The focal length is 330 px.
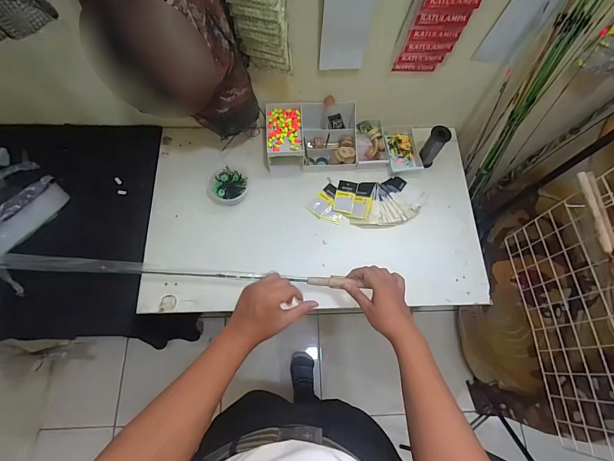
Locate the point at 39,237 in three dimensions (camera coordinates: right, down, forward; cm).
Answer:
(-63.3, 1.6, 77.1)

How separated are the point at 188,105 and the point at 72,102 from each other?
439 millimetres

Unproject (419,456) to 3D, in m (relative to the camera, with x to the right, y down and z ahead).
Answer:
(0.145, 0.291, 0.420)

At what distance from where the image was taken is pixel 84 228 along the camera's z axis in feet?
2.567

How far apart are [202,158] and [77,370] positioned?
1042 millimetres

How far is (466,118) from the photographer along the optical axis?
879mm

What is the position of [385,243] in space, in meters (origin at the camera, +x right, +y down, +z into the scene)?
(0.190, 0.032, 0.790)

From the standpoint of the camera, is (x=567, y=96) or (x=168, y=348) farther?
(x=168, y=348)

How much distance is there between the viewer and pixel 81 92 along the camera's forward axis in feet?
2.639

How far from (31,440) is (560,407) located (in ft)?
5.753

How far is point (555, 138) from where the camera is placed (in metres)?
0.979

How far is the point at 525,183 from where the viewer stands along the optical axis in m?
1.057

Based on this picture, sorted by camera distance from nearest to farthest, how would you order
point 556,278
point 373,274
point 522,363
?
point 373,274 → point 556,278 → point 522,363

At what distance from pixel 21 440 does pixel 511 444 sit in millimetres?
1676

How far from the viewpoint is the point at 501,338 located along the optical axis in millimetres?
1121

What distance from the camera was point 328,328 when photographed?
1352mm

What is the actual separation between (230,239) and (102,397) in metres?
0.992

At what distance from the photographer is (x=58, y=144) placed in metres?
0.833

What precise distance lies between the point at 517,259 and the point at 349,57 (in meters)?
0.798

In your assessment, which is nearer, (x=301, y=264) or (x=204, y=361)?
(x=204, y=361)

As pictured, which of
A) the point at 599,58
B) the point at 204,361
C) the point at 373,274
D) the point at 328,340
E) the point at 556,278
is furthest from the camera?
the point at 328,340

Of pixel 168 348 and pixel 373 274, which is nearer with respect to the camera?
pixel 373 274

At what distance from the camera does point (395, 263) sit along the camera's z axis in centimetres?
77.0
